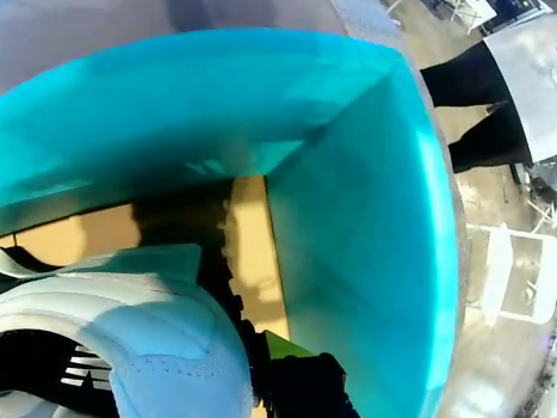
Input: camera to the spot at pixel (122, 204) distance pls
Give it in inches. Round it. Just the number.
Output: 6
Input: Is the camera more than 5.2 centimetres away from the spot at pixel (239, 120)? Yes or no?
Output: yes
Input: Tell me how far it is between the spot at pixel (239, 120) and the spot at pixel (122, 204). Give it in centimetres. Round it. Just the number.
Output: 12
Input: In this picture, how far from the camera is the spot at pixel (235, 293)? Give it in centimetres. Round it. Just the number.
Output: 17
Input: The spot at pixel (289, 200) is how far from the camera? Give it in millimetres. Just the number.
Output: 148
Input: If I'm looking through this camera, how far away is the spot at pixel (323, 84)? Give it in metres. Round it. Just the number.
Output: 0.07
